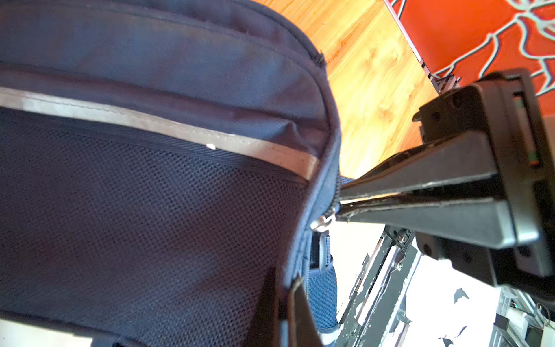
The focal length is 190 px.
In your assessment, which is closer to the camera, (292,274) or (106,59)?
(292,274)

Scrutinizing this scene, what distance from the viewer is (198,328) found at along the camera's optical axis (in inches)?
3.56

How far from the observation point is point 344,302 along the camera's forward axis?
0.323m

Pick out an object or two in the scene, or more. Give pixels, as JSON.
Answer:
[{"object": "mesh pocket", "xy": [150, 210]}, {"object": "metal slider", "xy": [322, 222]}]

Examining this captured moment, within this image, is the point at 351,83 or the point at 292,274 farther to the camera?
the point at 351,83

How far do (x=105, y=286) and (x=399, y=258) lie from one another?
1.427ft

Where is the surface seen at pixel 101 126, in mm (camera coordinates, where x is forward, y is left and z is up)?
(96, 89, 19)

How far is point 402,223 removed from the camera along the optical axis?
99mm

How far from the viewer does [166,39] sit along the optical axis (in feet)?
0.301

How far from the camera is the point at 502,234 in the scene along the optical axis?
84 mm

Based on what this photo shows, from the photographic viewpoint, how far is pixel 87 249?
0.319ft

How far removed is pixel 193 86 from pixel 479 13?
0.572 m

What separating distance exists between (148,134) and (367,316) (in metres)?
0.418

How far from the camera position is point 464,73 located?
1.533 ft

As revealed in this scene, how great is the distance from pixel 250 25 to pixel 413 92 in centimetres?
43.9

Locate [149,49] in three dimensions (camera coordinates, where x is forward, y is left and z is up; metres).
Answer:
(0.093, 0.063, 0.052)

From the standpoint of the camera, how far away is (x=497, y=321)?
53.4 centimetres
